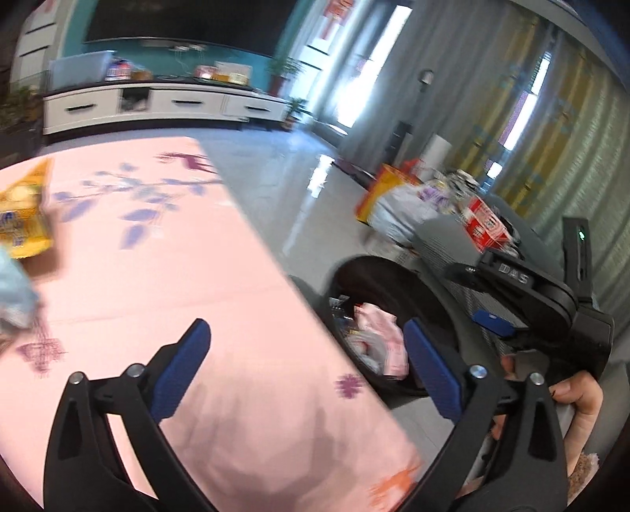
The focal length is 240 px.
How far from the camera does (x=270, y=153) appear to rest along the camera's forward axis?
5.451ft

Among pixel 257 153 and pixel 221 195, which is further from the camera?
pixel 257 153

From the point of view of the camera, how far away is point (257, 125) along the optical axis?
200.0 cm

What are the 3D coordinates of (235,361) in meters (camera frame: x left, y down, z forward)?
(0.059, 0.090, 0.184)

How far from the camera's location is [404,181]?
1203 mm

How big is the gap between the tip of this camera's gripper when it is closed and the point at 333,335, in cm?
12.3

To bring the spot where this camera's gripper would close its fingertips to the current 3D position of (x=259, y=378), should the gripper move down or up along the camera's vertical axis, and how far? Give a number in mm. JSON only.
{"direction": "down", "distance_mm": 69}

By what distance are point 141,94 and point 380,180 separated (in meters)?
1.730

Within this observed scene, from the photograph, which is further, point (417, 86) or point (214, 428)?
point (417, 86)

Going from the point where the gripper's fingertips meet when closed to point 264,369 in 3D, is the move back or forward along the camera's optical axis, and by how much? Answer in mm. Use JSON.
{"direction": "forward", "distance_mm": 58}

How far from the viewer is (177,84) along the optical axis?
4.001ft

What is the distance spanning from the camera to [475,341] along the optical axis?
1.992 ft

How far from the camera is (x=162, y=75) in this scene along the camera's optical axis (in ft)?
4.019

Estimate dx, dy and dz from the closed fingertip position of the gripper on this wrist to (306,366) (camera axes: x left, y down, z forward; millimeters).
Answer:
(-1, 68, 73)

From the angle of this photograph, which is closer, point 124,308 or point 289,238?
point 124,308

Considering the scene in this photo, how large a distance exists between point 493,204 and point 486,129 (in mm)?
764

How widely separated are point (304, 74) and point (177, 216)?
2.503 meters

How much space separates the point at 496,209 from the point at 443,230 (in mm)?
603

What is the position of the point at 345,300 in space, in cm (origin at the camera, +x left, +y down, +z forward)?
(-6.8, 7.9, 40.1)

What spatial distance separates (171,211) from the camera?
0.280m

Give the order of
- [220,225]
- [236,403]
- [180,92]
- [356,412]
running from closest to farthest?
[236,403] → [356,412] → [220,225] → [180,92]

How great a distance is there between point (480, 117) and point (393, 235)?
4.487 ft

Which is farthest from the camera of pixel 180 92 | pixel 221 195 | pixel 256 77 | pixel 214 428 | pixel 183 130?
pixel 256 77

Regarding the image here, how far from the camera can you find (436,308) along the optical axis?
34.5 cm

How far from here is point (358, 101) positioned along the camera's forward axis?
2.336 metres

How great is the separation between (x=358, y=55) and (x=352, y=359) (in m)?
3.102

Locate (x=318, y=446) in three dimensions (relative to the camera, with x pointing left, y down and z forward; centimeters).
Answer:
(-1.0, 15.6, 15.0)
